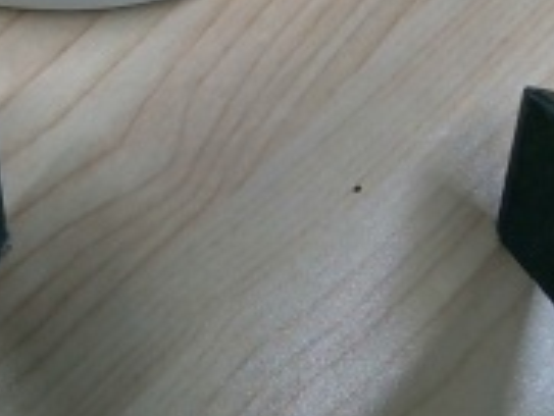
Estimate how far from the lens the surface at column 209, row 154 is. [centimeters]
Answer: 10.7
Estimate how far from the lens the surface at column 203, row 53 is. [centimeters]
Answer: 11.3
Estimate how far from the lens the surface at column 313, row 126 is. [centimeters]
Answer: 11.1
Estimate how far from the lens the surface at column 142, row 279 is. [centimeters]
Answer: 9.9
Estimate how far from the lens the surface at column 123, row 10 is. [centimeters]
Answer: 11.4
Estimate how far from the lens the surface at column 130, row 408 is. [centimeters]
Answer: 9.3
